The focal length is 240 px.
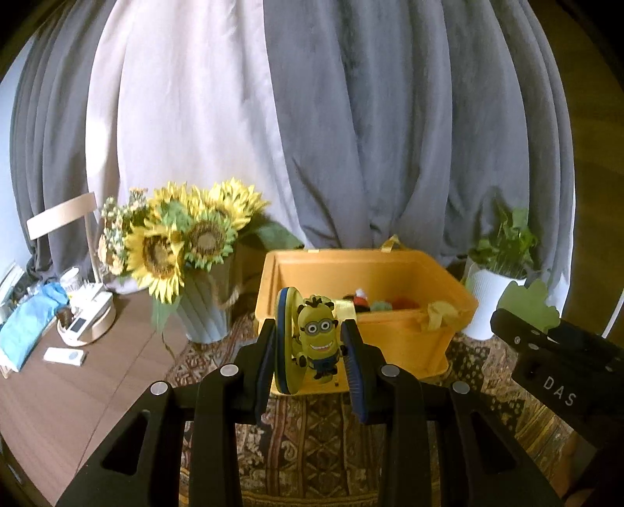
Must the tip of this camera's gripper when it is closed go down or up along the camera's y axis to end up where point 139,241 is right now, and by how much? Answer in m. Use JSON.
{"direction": "up", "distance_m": 0.063}

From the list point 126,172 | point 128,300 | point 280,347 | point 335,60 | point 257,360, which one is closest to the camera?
point 257,360

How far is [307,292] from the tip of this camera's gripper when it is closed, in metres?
0.299

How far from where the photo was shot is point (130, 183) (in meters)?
0.384

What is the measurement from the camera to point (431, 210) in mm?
410

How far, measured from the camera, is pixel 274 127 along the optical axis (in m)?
0.440

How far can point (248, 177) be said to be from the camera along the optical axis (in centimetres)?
41.2

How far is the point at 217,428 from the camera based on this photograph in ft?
0.155

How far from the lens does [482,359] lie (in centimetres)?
34.0

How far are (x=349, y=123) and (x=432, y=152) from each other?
0.510ft

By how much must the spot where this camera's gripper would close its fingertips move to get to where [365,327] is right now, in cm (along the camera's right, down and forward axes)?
(6.3, 3.4, 12.5)

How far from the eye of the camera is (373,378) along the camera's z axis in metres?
0.071

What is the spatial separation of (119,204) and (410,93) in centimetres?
72.8

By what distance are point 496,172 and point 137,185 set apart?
73.7cm

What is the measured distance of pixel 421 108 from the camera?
0.337 meters

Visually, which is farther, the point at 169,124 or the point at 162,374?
the point at 169,124

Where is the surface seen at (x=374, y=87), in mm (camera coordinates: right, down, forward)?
(115, -312, 323)

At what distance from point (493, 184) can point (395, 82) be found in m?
0.282

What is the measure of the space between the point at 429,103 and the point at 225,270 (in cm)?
44.9

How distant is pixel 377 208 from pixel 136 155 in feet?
1.686

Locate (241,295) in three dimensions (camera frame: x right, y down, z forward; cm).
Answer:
(-15.4, 7.0, 53.0)

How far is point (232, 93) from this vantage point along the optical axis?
32.8 centimetres

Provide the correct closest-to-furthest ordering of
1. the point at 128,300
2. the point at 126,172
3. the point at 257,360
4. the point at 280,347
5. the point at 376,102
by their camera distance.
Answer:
the point at 257,360 → the point at 280,347 → the point at 376,102 → the point at 126,172 → the point at 128,300

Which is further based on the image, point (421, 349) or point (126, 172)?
point (126, 172)

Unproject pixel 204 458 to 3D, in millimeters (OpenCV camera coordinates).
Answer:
(-24, 45, 38)

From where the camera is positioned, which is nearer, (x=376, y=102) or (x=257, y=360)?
(x=257, y=360)

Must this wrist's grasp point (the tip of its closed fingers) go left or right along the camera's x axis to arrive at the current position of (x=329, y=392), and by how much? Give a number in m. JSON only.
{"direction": "right", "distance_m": 0.030}
